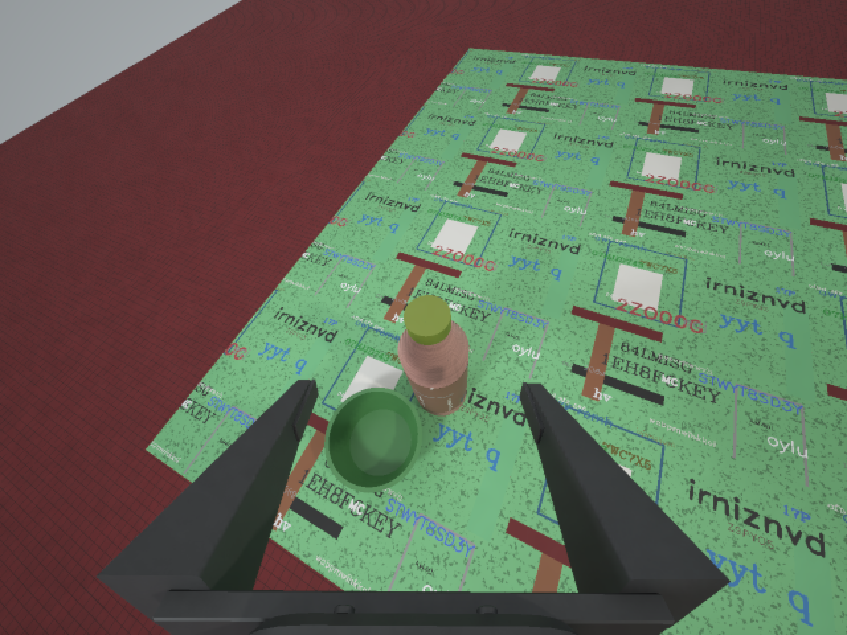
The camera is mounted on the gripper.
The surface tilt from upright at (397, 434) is 90 deg.
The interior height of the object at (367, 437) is 31 millimeters.
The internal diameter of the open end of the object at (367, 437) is 83 millimeters.
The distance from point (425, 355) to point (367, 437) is 156 millimeters.
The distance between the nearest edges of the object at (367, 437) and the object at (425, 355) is 7 millimeters.
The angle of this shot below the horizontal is 60 deg.
